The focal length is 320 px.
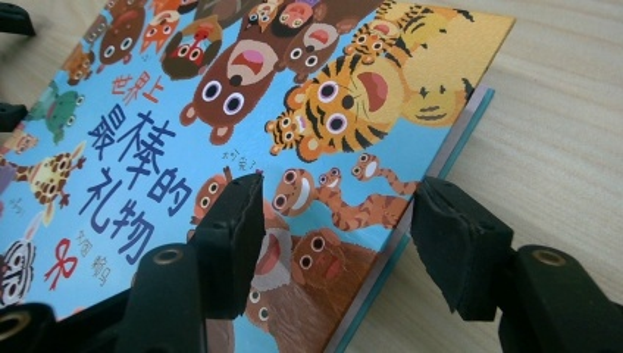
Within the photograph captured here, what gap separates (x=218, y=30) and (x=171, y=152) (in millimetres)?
74

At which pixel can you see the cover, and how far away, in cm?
(243, 111), 15.5 cm

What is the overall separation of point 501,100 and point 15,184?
29.8 cm

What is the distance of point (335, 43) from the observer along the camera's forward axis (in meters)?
0.138

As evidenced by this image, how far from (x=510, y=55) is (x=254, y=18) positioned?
128mm

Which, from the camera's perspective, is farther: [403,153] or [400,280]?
[400,280]

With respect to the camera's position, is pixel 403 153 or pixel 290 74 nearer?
pixel 403 153

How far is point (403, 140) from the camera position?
0.100 m

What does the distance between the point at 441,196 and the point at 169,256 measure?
6.7 centimetres

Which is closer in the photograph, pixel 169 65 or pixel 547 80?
pixel 547 80

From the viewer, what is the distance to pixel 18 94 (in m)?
0.258

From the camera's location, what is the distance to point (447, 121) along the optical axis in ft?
0.316

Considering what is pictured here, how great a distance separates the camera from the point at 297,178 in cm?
11.9

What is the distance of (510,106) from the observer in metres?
0.140

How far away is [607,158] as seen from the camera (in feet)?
0.407

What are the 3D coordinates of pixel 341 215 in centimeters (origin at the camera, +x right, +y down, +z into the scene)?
(1.0, 1.2, 10.1)

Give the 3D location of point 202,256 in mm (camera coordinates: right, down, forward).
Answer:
(-24, 17, 69)

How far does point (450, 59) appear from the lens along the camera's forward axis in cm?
10.3
